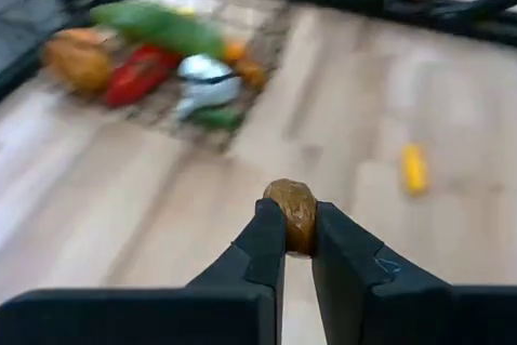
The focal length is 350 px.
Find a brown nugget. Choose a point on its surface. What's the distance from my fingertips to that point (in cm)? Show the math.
Where the fingertips would meet: at (298, 214), depth ~ 11.0 cm
Brown nugget: at (291, 212), depth ~ 9.8 cm
Forward = object depth - fingertip depth = 9.8 - 11.0 = -1.2 cm
Right of the fingertips ~ -0.3 cm
Down from the fingertips ~ -0.3 cm
Total distance = sqrt(forward**2 + right**2 + down**2) = sqrt((-1.2)**2 + (-0.3)**2 + (-0.3)**2) = 1.3 cm
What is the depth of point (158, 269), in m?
0.287
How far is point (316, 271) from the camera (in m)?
0.097
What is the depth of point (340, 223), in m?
0.087
